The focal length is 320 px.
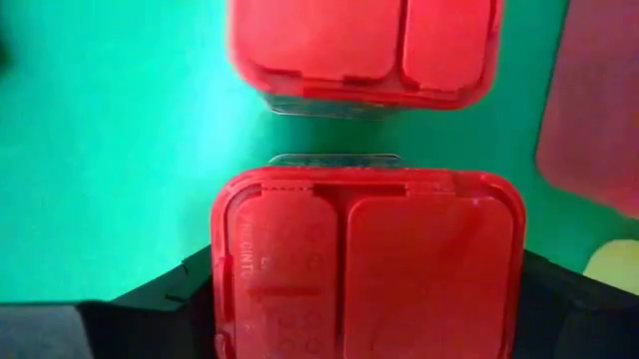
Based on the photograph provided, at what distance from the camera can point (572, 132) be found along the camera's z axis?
14.7 cm

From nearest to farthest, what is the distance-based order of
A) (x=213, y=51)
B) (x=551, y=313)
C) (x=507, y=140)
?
(x=551, y=313), (x=213, y=51), (x=507, y=140)

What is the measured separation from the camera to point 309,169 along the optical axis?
0.063 metres

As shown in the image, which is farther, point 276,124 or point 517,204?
point 276,124

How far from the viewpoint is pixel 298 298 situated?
0.064 meters

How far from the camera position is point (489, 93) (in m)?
0.165

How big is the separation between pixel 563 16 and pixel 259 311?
20.0 centimetres

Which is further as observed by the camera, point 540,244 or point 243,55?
point 540,244

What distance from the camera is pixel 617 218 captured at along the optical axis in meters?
0.184

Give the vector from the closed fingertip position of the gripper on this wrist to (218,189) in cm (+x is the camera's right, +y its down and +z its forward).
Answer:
(-6.1, -1.5, 4.8)

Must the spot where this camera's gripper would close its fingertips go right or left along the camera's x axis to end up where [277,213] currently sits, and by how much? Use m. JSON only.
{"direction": "left", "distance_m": 0.019}

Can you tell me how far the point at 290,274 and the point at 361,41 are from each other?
0.053 m

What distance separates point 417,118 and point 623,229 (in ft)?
0.464

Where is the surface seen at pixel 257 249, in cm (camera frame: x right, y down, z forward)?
(-1.3, 1.3, 6.2)

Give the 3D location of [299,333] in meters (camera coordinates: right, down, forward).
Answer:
(-0.005, 0.031, 0.065)

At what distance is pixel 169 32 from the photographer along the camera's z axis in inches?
5.67

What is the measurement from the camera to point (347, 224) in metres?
0.062

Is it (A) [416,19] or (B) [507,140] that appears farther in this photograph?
(B) [507,140]

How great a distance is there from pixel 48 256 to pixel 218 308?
14.1 cm

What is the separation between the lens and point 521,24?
0.527ft

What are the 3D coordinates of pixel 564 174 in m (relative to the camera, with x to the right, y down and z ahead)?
(0.115, -0.004, 0.152)

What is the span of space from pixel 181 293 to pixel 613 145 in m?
0.159

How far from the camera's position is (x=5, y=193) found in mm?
147

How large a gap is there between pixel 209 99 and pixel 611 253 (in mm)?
227

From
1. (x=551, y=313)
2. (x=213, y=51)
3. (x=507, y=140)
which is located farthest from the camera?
(x=507, y=140)

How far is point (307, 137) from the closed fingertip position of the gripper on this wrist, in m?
0.066

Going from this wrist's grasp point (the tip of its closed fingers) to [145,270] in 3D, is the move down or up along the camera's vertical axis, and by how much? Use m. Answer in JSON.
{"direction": "down", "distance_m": 0.025}
